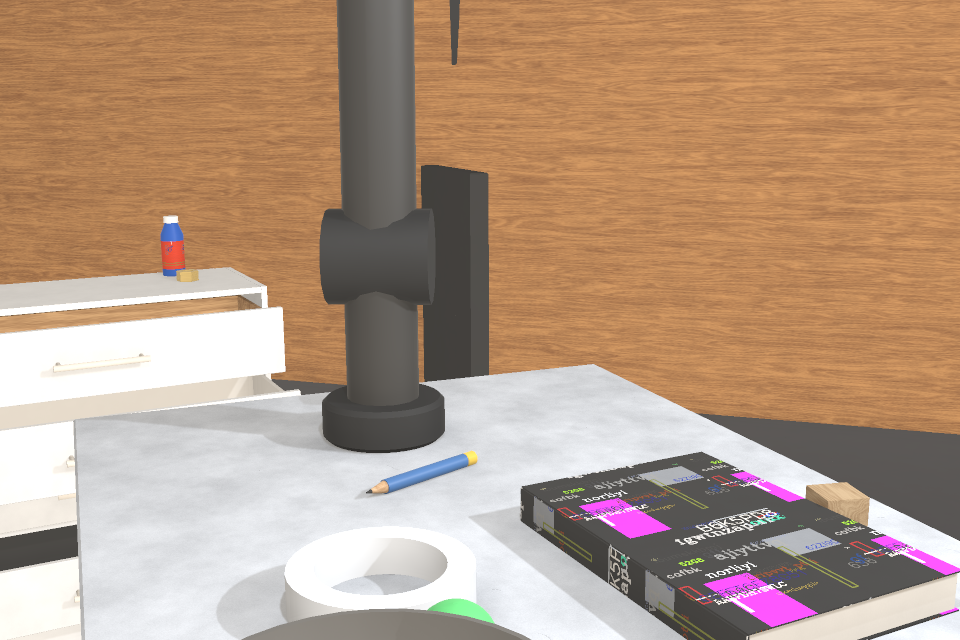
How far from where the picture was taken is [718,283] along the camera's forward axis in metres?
3.50

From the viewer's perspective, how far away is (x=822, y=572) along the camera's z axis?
1.887 feet

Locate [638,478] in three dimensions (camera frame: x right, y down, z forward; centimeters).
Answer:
(11.0, 11.0, 72.1)

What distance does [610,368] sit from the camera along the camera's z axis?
366.6 cm

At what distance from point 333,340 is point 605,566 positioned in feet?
11.20

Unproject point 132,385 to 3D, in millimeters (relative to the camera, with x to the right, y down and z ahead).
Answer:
(-610, 115, 1817)

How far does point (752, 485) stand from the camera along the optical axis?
706 millimetres

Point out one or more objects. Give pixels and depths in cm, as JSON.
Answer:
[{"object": "book", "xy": [737, 553], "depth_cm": 60.0}]

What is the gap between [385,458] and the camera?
0.84 meters

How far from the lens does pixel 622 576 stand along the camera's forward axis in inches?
23.75

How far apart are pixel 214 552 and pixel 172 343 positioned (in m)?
1.24

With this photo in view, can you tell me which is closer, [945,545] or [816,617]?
[816,617]

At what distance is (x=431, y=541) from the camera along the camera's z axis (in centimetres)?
62.1

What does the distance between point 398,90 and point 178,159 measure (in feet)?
11.18

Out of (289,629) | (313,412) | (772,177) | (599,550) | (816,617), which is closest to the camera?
(289,629)

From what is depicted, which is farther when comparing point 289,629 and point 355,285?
point 355,285

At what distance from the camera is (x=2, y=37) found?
4145mm

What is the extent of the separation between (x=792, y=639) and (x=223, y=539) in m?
0.36
